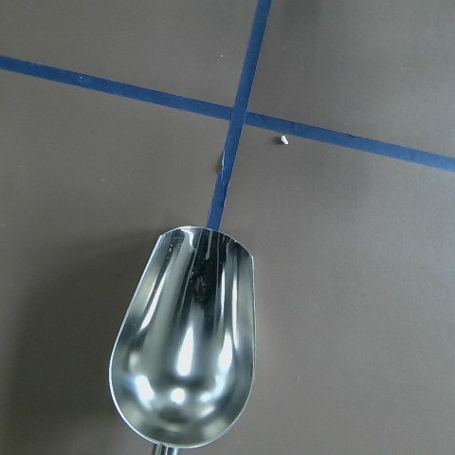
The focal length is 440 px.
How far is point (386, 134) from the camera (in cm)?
33.9
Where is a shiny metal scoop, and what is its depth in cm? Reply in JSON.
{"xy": [182, 362], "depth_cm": 31.3}
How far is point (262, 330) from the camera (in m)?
0.34
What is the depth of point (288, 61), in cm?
33.9
